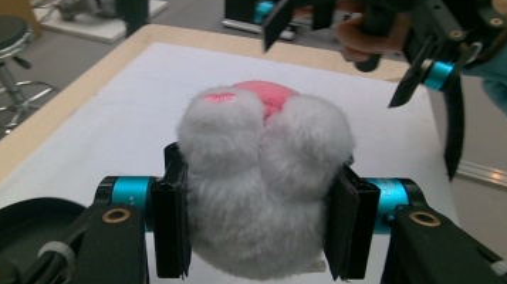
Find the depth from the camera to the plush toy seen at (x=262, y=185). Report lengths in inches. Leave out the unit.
3.2
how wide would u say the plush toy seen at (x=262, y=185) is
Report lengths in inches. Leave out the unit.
1.6
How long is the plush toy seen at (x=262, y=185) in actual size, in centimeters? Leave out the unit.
6.2
